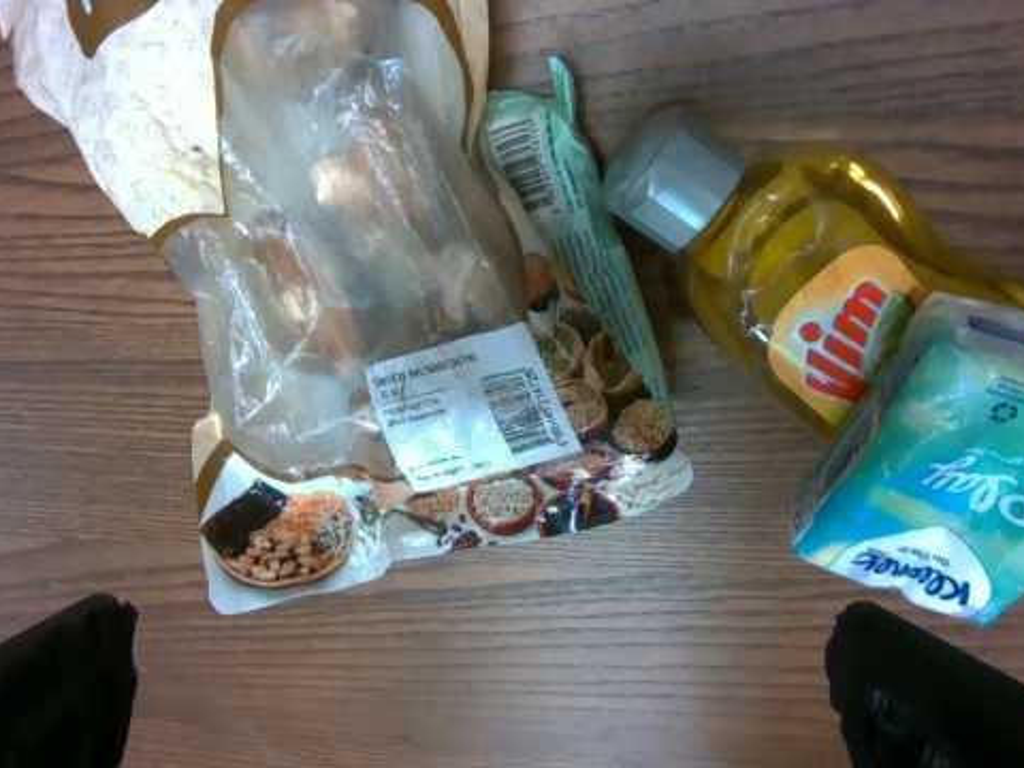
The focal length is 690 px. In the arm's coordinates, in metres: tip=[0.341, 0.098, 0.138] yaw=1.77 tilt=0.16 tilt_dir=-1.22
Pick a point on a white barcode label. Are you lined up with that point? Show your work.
White barcode label: at (466, 397)
Where the gripper would land: (554, 376)
Gap right in the picture ~ -0.022 m
Gap up in the picture ~ -0.008 m
Picture right, in the arm's axes = (cos(yaw), sin(yaw)) = (cos(1.77), sin(1.77)) = (-0.198, 0.980)
Picture up, in the arm's axes = (-sin(yaw), cos(yaw)) = (-0.980, -0.198)
Move = gap right * picture right + gap up * picture up = -0.022 * (-0.198, 0.980) + (-0.008) * (-0.980, -0.198) = (0.012, -0.020) m
New position = tip + move = (0.341, 0.098) + (0.012, -0.020) = (0.353, 0.078) m
Length of the move = sqrt(0.012**2 + (-0.020)**2) = 0.023 m
Lined up (within 0.02 m)? 0.023 >= 0.02, so no
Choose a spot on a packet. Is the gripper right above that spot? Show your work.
Packet: at (1014, 436)
Where the gripper would land: (554, 376)
Gap right in the picture ~ 0.097 m
Gap up in the picture ~ 0.000 m
Picture right, in the arm's axes = (cos(yaw), sin(yaw)) = (cos(1.77), sin(1.77)) = (-0.198, 0.980)
Picture up, in the arm's axes = (-sin(yaw), cos(yaw)) = (-0.980, -0.198)
Move = gap right * picture right + gap up * picture up = 0.097 * (-0.198, 0.980) + 0.000 * (-0.980, -0.198) = (-0.019, 0.095) m
New position = tip + move = (0.341, 0.098) + (-0.019, 0.095) = (0.322, 0.193) m
Length of the move = sqrt((-0.019)**2 + 0.095**2) = 0.097 m
Lined up (within 0.02 m)? 0.097 >= 0.02, so no
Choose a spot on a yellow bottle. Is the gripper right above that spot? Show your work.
Yellow bottle: at (816, 257)
Where the gripper would land: (554, 376)
Gap right in the picture ~ 0.059 m
Gap up in the picture ~ 0.027 m
Picture right, in the arm's axes = (cos(yaw), sin(yaw)) = (cos(1.77), sin(1.77)) = (-0.198, 0.980)
Picture up, in the arm's axes = (-sin(yaw), cos(yaw)) = (-0.980, -0.198)
Move = gap right * picture right + gap up * picture up = 0.059 * (-0.198, 0.980) + 0.027 * (-0.980, -0.198) = (-0.038, 0.052) m
New position = tip + move = (0.341, 0.098) + (-0.038, 0.052) = (0.303, 0.150) m
Length of the move = sqrt((-0.038)**2 + 0.052**2) = 0.064 m
Lined up (within 0.02 m)? 0.064 >= 0.02, so no
